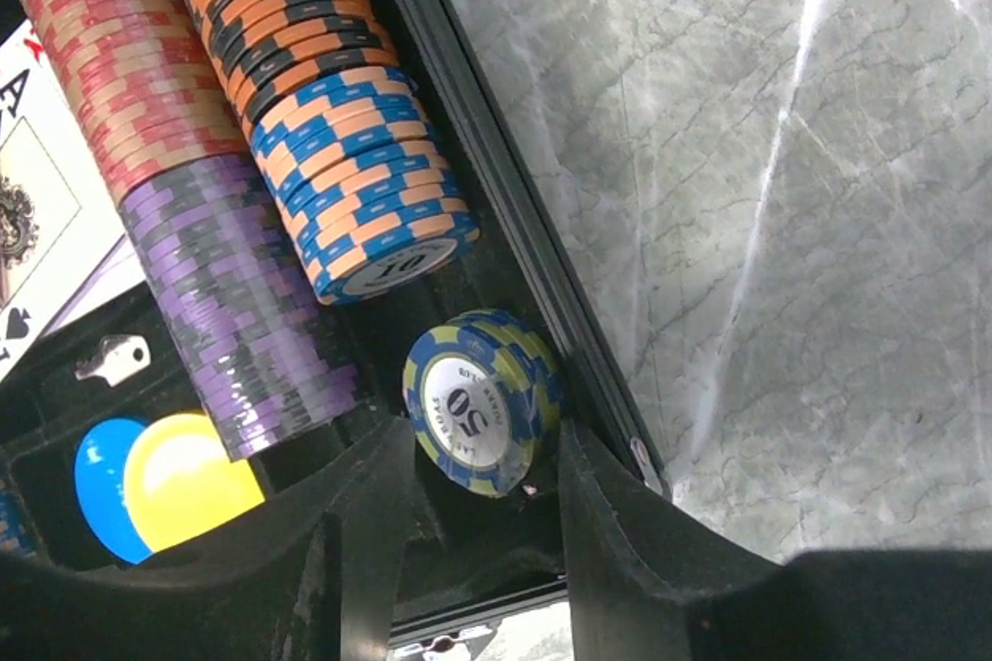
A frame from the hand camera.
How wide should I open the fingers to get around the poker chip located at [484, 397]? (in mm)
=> I'd put it at 38 millimetres.
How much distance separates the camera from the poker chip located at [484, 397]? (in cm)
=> Around 14.9 centimetres.
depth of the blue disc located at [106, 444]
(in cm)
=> It's roughly 22.0 centimetres from the lens.
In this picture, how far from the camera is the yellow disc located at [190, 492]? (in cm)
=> About 19.9 centimetres.
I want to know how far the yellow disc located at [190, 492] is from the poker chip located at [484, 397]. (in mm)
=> Roughly 105 millimetres.
